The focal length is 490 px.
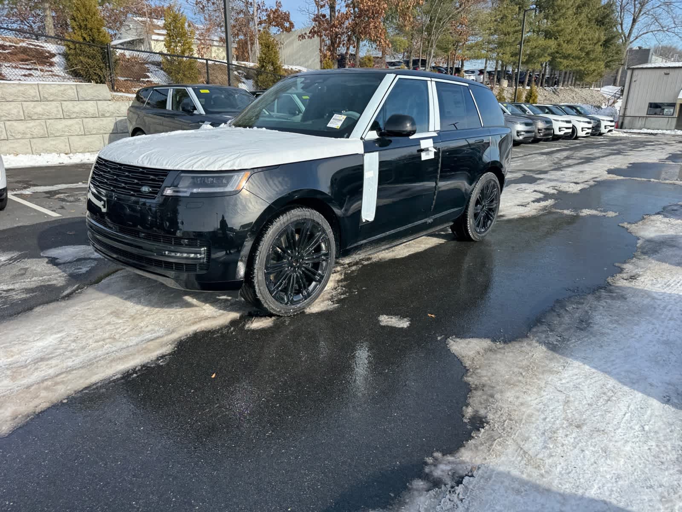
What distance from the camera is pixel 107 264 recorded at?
493 centimetres

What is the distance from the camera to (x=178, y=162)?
3246mm

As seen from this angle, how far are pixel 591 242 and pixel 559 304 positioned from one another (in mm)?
2408

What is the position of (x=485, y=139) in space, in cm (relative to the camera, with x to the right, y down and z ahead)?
(166, -134, 564)

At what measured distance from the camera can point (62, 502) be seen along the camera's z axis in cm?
209

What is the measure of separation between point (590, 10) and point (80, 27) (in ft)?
180

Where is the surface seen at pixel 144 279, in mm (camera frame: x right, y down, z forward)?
(-1824, 216, 4559)

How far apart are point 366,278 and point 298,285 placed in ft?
3.53

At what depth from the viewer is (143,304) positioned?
402 centimetres

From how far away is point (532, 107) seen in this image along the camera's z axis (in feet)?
77.2

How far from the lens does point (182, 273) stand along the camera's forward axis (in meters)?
3.31

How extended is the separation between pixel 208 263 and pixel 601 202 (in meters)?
7.92

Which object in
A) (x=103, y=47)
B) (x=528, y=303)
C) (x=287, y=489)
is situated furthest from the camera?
(x=103, y=47)

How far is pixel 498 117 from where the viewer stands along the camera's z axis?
6148mm

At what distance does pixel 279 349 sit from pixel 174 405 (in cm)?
84

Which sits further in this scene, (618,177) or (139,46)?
(139,46)

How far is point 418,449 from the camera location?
2469 millimetres

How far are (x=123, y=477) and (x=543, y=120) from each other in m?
22.4

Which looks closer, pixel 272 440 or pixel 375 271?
pixel 272 440

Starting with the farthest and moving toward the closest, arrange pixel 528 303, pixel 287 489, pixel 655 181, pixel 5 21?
pixel 5 21 → pixel 655 181 → pixel 528 303 → pixel 287 489

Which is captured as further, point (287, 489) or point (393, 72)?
point (393, 72)

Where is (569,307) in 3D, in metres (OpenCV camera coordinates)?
(1.96, 0.44, 4.22)

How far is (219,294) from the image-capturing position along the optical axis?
4.30 m
